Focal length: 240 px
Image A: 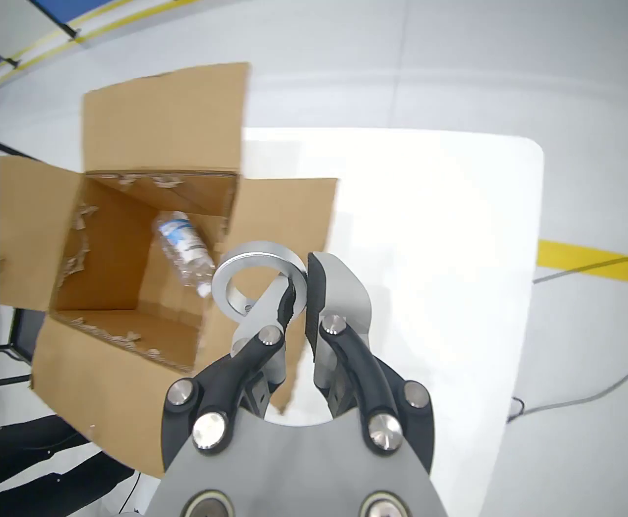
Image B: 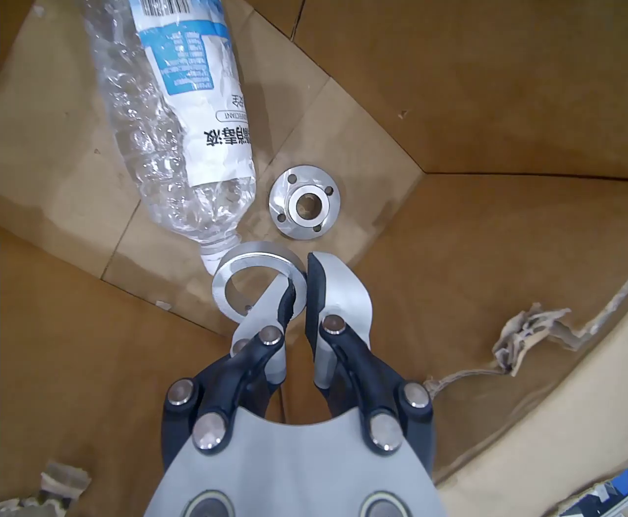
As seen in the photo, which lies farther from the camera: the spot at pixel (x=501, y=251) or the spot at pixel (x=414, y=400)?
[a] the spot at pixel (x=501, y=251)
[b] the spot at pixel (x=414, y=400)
a
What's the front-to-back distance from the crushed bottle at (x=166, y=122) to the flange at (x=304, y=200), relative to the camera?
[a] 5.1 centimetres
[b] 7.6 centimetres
b
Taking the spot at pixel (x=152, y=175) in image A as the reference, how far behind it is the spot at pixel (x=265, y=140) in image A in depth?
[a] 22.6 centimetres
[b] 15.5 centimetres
b
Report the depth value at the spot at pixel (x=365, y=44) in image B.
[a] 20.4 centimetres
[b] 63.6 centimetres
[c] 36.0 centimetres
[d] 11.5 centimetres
d
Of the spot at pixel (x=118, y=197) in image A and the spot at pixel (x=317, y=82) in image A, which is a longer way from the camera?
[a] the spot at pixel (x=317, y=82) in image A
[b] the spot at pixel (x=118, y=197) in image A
a
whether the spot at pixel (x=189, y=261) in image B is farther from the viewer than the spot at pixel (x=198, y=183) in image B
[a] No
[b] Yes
b
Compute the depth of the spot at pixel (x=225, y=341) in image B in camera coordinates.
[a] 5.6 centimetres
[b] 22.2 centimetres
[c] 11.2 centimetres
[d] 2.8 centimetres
b
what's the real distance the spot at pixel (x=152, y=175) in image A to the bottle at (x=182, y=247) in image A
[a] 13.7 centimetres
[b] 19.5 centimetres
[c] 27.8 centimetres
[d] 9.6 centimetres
a
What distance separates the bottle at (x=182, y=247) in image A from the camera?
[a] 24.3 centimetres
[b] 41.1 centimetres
b
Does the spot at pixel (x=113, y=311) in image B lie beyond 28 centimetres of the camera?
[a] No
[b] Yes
a
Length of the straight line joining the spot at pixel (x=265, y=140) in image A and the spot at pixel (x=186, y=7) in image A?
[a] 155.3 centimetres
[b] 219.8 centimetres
b
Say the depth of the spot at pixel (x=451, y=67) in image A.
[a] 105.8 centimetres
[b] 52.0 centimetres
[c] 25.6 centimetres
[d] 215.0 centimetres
a
